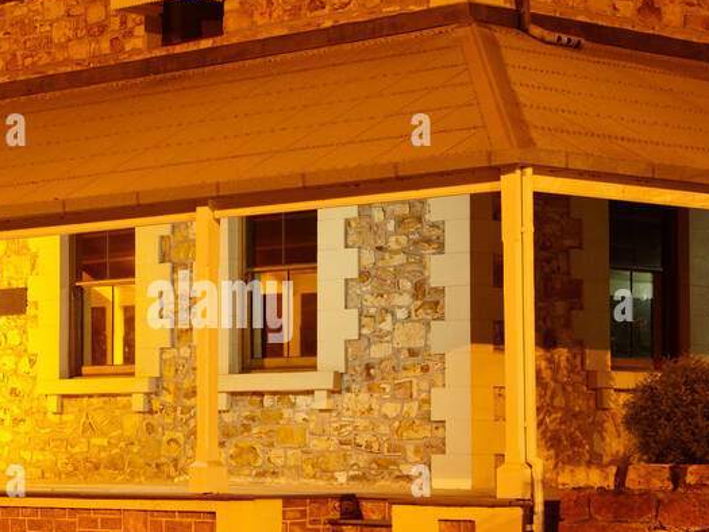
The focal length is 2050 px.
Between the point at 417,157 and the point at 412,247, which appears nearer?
the point at 417,157

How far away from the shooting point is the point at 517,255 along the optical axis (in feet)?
44.9

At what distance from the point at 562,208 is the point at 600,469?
2.58 meters

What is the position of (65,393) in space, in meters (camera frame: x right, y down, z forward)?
(-2.82, 1.25, 19.87)

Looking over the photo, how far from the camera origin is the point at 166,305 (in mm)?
19353

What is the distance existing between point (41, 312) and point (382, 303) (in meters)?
4.09

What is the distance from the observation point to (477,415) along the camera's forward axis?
17141mm

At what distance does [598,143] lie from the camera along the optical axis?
14240mm

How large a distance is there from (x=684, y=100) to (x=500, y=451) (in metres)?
3.29

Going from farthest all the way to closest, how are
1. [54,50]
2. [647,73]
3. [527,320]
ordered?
1. [54,50]
2. [647,73]
3. [527,320]

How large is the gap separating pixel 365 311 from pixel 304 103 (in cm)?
251

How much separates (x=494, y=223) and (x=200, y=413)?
3.44m

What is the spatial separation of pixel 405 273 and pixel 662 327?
7.92 ft

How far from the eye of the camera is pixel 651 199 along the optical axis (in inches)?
569

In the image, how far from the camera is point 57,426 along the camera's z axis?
1998 centimetres

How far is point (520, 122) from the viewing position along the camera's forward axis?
14125mm

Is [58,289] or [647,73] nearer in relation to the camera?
[647,73]

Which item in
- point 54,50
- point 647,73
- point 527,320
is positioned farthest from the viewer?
point 54,50

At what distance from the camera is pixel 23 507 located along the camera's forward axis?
16.4 m

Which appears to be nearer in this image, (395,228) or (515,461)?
(515,461)

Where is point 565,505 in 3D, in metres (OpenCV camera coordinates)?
(1.37, 1.56, 13.35)

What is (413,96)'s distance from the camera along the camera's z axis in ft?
49.9

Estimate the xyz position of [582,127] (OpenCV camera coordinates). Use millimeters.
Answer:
(1597, -968, 14579)
